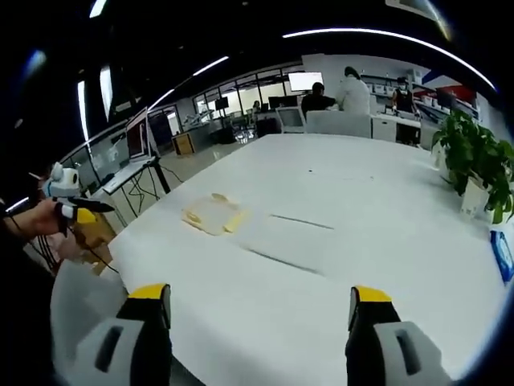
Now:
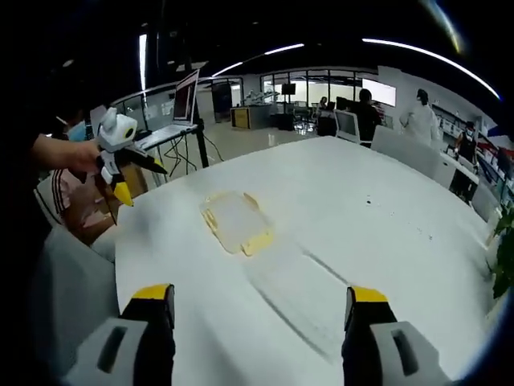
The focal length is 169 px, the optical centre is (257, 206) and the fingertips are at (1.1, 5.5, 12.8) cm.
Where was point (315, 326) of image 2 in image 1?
[302, 256]
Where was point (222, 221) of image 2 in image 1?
[202, 218]
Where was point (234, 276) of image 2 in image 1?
[226, 247]
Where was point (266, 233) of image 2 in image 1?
[238, 213]
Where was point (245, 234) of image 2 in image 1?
[224, 219]
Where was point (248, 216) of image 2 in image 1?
[220, 208]
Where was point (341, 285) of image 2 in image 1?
[312, 226]
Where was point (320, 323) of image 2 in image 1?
[305, 253]
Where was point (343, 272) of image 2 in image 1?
[310, 218]
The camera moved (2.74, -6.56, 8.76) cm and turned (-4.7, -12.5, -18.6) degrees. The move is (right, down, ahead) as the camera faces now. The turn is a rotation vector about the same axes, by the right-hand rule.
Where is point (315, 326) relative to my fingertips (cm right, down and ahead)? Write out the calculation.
In image 1: (302, 256)
Lens distortion: too large to triangulate
Depth ≈ 17.3 cm
Right of the camera ≈ 7.6 cm
Down from the camera ≈ 15.9 cm
From the fingertips = (right, down, depth) − fingertips = (7.6, 15.9, 17.3) − (1.1, 5.5, 12.8) = (6.5, 10.4, 4.5) cm
Would closing now pinch that exact spot? no
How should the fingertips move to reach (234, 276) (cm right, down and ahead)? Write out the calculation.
In image 1: (226, 247)
Lens distortion: too large to triangulate
Depth ≈ 24.7 cm
Right of the camera ≈ -3.6 cm
Down from the camera ≈ 11.0 cm
From the fingertips = (right, down, depth) − fingertips = (-3.6, 11.0, 24.7) − (1.1, 5.5, 12.8) = (-4.7, 5.5, 11.9) cm
Would closing now pinch that exact spot? no
